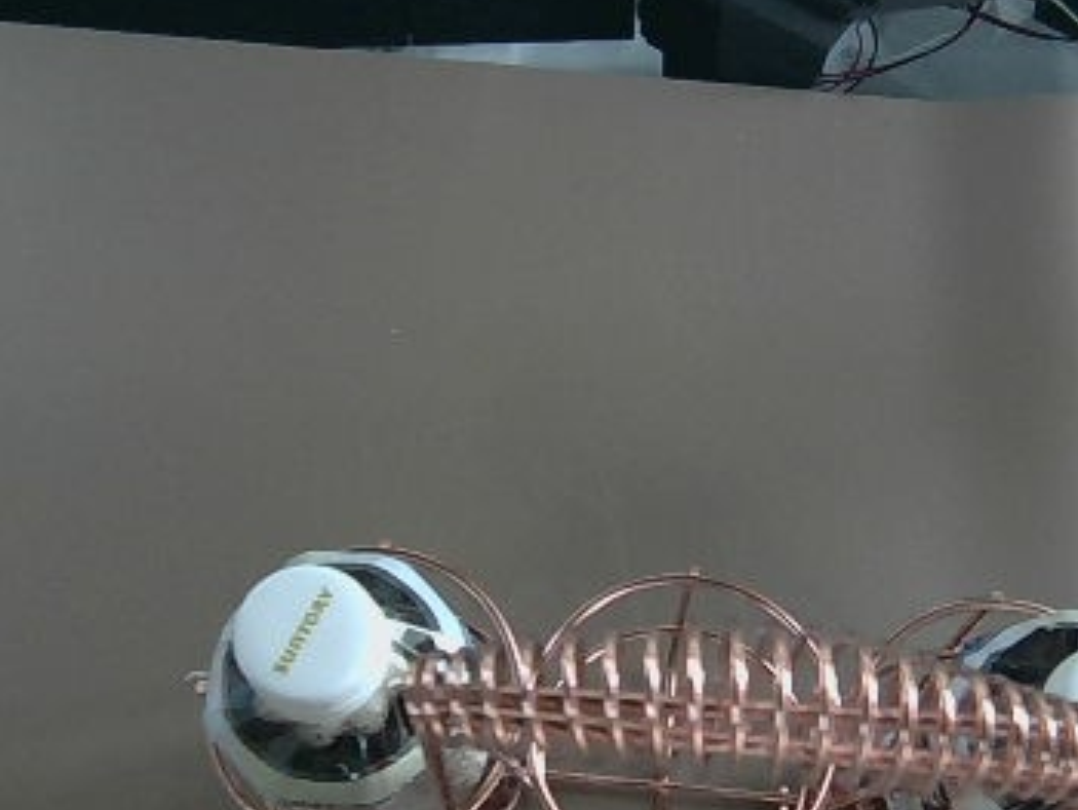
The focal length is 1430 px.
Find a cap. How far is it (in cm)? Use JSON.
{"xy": [312, 629], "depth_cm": 29.5}
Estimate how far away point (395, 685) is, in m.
0.302
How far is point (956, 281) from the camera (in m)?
0.563
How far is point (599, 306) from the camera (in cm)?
55.8
